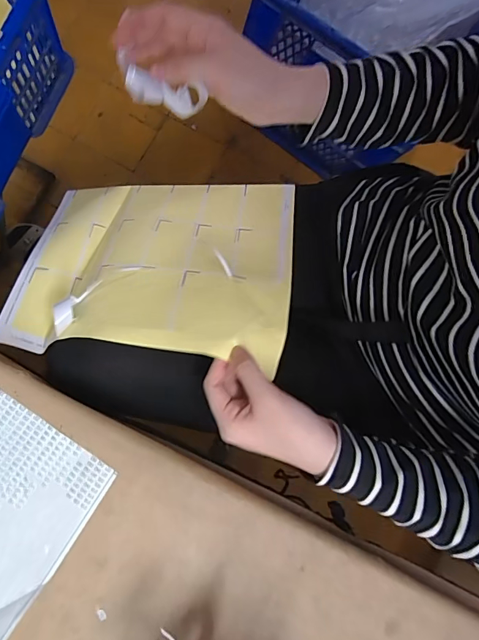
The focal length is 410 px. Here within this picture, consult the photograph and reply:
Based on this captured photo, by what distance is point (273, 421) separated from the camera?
1.148ft

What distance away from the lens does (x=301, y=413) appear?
35.3 cm

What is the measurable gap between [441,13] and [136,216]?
2.825ft

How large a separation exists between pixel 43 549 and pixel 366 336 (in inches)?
13.84

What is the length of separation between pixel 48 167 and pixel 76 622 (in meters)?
1.033

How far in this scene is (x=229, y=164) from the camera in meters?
1.162

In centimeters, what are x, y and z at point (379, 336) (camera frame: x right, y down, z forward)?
(13.0, 1.1, 44.6)

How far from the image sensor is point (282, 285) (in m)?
0.431

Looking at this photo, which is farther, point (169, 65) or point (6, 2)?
point (6, 2)

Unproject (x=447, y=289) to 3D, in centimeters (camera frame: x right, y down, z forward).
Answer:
(16.3, -3.0, 37.6)

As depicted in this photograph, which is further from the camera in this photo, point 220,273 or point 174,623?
point 220,273

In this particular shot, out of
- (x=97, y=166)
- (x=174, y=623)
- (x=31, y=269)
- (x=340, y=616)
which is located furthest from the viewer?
(x=97, y=166)

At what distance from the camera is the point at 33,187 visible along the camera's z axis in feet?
3.404

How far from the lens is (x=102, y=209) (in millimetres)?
508

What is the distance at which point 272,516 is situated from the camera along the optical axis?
376 millimetres

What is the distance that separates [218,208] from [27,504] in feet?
1.211

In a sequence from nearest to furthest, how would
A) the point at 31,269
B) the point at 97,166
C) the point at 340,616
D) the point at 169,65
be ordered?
the point at 169,65 → the point at 340,616 → the point at 31,269 → the point at 97,166

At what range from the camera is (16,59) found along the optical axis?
0.436m

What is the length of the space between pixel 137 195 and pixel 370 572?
45.6 cm

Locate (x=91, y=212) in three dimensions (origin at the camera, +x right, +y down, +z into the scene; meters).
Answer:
(-0.197, -0.144, 0.503)

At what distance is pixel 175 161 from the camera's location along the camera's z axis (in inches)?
44.15

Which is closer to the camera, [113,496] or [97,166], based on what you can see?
[113,496]

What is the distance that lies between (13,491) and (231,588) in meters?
0.193
